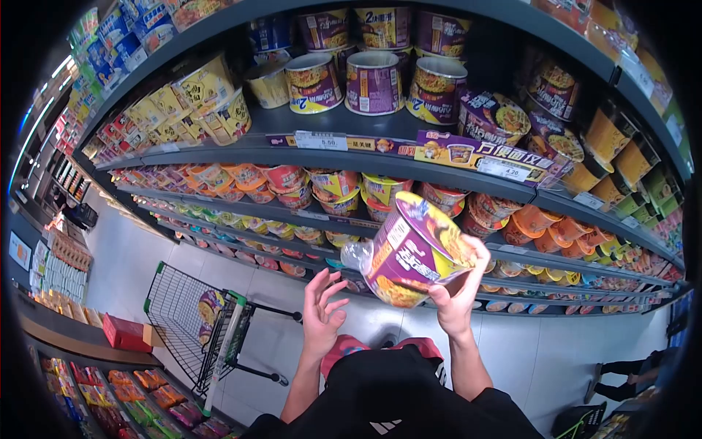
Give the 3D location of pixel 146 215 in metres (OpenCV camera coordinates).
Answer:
(-1.958, -0.136, 1.442)

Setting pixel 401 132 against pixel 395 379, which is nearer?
pixel 395 379

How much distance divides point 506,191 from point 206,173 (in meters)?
0.807

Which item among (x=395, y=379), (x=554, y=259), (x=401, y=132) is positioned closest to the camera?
(x=395, y=379)

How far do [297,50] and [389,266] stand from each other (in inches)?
25.91

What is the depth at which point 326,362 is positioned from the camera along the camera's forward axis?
62.3 cm

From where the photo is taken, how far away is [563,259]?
1.716 ft

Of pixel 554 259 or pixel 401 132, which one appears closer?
pixel 401 132

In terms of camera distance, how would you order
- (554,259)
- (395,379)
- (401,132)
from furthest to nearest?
(554,259) > (401,132) > (395,379)

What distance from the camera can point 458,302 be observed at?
11.00 inches

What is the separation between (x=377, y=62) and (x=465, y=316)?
549 millimetres

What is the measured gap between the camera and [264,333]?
1476mm

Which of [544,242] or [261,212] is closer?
[544,242]

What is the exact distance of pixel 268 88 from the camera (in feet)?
1.408

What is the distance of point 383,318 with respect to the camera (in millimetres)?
1393

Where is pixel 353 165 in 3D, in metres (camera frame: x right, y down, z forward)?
(-0.002, -0.128, 0.437)

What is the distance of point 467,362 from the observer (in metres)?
0.305

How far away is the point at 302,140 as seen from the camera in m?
0.387

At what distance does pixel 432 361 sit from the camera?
49.4 cm

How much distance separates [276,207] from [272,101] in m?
0.343

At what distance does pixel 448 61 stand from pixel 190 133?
64.7 centimetres

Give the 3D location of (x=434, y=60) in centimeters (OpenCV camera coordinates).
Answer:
(18.4, -38.8, 38.7)

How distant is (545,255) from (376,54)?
75.7 centimetres
